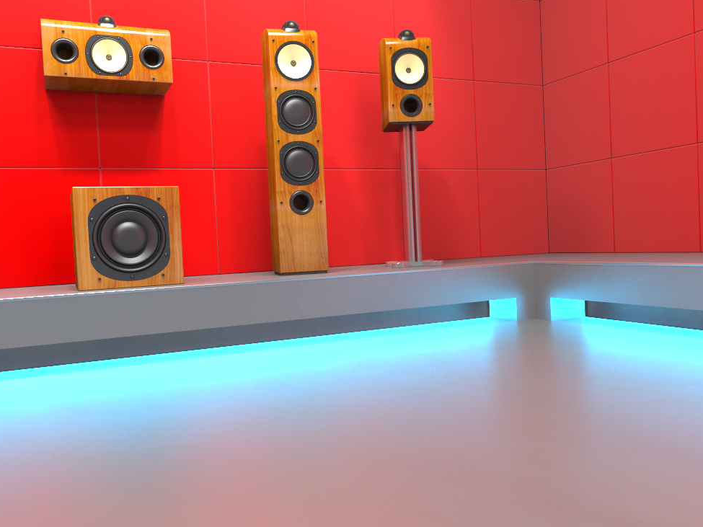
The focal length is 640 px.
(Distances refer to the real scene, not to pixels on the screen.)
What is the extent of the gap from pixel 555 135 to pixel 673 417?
275 centimetres

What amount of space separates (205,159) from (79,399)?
5.13 feet

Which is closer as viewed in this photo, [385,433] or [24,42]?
[385,433]

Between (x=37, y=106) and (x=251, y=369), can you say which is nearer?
(x=251, y=369)

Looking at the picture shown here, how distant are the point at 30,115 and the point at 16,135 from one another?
0.34 ft

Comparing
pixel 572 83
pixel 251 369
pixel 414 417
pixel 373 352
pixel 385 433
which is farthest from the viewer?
pixel 572 83

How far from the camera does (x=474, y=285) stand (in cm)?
268

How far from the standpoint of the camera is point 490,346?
217 centimetres

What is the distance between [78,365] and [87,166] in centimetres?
100

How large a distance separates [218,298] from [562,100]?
8.07 ft

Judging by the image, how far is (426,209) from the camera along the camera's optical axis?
3.49 m

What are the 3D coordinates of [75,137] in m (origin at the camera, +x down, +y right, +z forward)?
(-0.54, -1.19, 2.75)

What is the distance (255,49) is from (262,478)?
97.9 inches

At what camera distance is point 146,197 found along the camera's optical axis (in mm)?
2292

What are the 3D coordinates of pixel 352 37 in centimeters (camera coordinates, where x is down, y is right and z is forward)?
(-117, 1, 330)

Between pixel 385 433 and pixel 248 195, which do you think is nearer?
pixel 385 433

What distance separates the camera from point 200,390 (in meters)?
1.70

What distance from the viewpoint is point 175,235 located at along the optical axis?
2337 millimetres

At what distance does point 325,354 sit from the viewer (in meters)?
2.17

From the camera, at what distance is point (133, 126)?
2852 mm

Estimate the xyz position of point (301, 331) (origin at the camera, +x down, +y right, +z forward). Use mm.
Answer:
(272, -203, 2570)

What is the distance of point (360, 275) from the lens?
2.45m

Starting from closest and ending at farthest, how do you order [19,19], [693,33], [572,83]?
1. [19,19]
2. [693,33]
3. [572,83]
